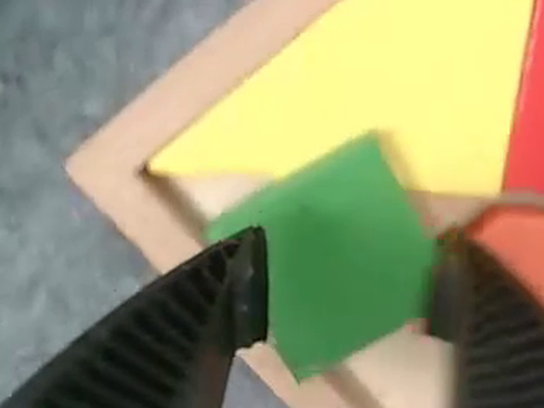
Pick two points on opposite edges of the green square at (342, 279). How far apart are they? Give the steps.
Actual size ≈ 3.6 cm
Endpoints: (285, 175), (375, 339)
Apparent size = √((375 − 285)² + (339 − 175)²) = 187 px
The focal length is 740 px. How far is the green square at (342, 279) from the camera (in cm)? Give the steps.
Depth = focal length × actual size ÷ apparent size = 740 × 3.6 ÷ 187 = 14.2 cm
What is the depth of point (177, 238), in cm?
14.1
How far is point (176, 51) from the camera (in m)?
0.140
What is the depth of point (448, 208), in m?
0.150
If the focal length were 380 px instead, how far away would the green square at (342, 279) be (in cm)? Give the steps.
Depth = focal length × actual size ÷ apparent size = 380 × 3.6 ÷ 187 = 7.3 cm
